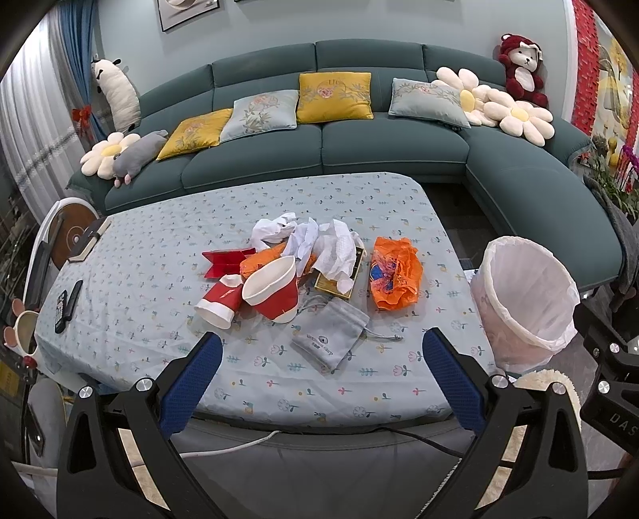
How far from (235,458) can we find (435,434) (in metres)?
0.249

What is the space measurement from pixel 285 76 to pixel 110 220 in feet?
4.144

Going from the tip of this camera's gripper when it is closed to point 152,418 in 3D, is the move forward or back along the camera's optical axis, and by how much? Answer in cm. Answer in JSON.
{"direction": "back", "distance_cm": 8.0}

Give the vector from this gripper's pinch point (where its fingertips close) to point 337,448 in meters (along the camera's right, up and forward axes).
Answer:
(0.020, -0.181, 0.091)

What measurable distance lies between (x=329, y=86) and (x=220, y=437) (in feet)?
4.722

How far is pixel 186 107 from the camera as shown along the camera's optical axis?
1265 mm

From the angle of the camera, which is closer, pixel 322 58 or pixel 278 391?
pixel 278 391

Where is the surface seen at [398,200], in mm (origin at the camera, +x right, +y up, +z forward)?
(180, 136, 539)

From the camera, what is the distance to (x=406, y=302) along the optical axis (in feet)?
1.091

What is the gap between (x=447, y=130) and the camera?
0.957 m

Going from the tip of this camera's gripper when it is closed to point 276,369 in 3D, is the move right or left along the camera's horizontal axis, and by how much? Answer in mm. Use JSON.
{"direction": "left", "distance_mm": 60}

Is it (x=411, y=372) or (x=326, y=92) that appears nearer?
(x=411, y=372)

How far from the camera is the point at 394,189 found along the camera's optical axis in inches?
22.50

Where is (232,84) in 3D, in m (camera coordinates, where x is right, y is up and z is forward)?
(-0.576, 1.146, 1.240)

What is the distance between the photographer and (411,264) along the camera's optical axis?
1.279 feet

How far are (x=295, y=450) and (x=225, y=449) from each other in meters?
0.090

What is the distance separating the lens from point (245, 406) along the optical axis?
273 mm

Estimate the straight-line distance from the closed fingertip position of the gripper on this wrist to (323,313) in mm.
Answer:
227

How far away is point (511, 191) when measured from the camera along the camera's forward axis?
0.648m

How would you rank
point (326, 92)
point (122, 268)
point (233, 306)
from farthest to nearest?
point (326, 92)
point (122, 268)
point (233, 306)

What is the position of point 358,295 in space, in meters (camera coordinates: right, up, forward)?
(0.059, -0.056, 0.379)

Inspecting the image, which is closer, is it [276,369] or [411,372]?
[411,372]

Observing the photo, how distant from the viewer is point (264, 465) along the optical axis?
0.214 m

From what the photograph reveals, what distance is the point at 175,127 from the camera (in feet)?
4.182

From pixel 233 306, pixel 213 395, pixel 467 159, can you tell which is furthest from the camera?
pixel 467 159

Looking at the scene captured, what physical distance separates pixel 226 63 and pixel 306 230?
1.554 m

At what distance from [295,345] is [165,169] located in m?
1.216
